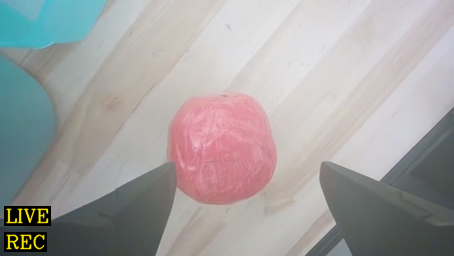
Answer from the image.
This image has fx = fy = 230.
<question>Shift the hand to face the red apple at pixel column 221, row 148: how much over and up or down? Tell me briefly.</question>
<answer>0.014 metres to the left and 0.000 metres up, then it's aligned.</answer>
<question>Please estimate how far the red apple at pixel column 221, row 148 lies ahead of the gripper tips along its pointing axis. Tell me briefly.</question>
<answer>0.024 metres or so.</answer>
